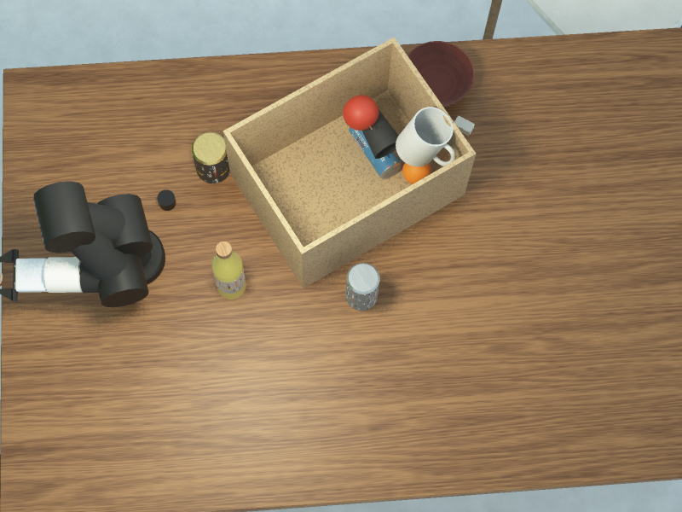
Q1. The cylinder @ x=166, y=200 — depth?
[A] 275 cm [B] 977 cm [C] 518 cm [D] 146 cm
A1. [A]

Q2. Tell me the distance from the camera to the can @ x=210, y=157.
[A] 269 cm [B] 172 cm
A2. [A]

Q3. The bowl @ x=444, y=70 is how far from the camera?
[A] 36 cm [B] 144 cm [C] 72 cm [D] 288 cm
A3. [D]

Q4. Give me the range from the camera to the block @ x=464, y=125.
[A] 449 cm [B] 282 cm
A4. [B]

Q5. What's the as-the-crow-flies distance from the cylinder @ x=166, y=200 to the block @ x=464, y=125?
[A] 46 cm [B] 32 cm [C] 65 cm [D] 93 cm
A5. [C]

